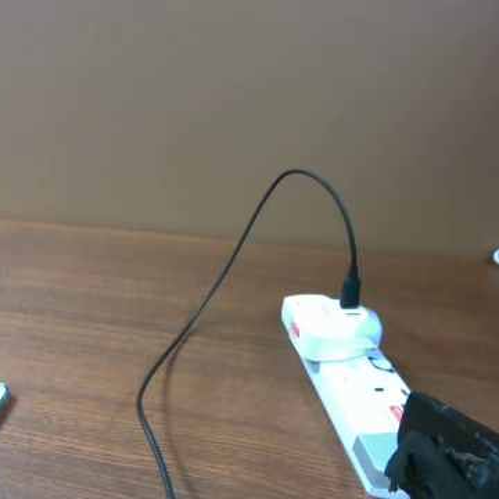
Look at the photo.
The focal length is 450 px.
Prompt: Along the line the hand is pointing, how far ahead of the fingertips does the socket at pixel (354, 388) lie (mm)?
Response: 187 mm.

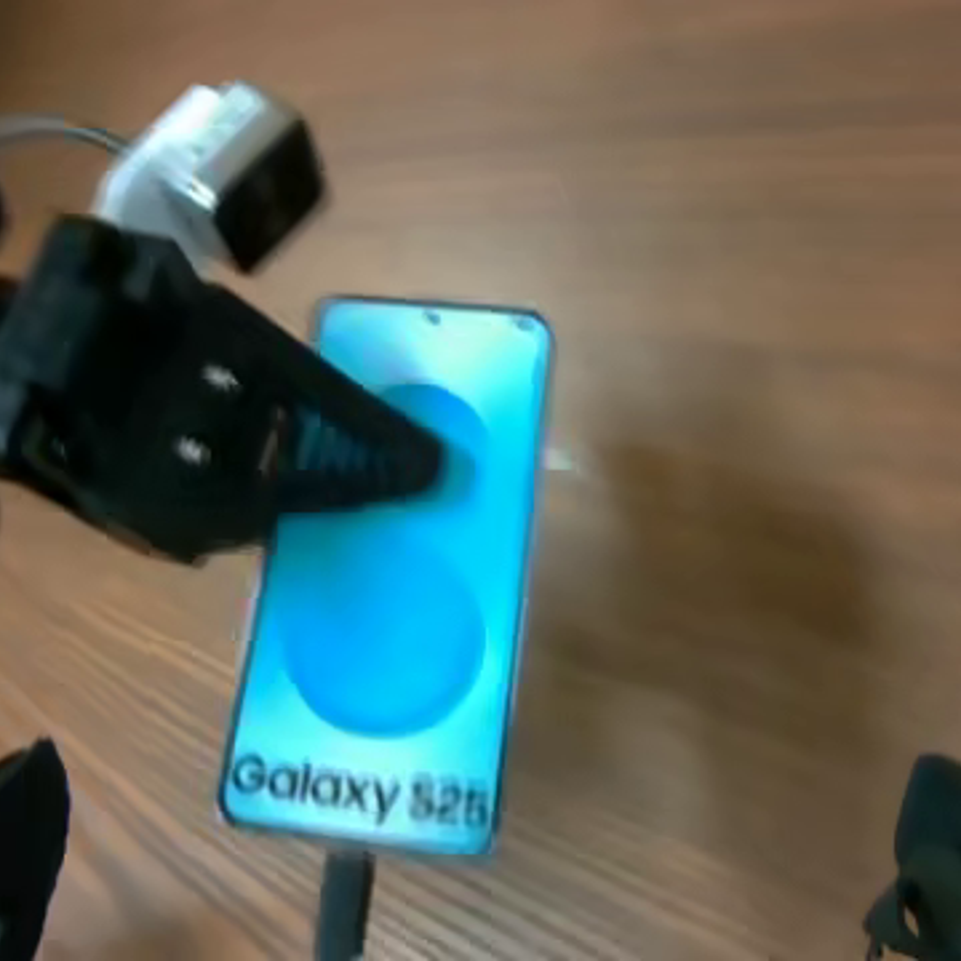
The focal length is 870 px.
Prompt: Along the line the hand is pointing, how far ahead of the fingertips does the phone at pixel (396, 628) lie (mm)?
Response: 110 mm.

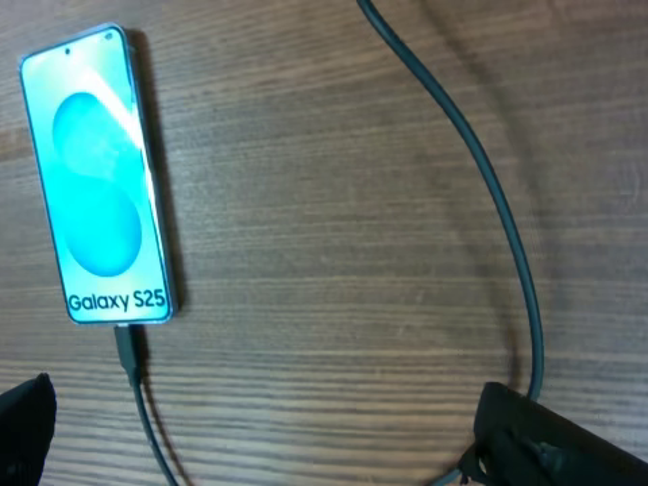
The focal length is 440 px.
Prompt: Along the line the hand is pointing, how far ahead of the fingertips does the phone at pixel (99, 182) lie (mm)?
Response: 141 mm.

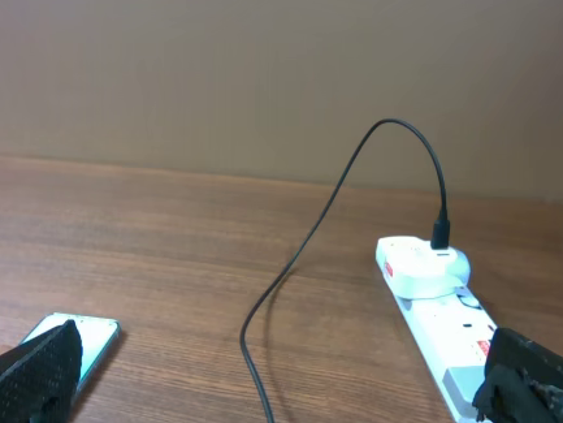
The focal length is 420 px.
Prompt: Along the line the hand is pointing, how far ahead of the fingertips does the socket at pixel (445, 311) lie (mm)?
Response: 201 mm.

